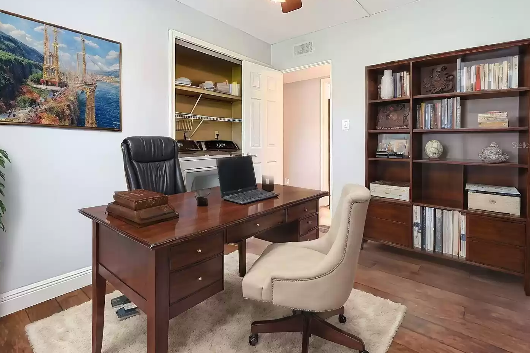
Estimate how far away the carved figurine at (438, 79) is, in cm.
273.6
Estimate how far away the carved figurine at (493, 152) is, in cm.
240.2
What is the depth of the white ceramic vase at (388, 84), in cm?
293.2
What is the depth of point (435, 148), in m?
2.738
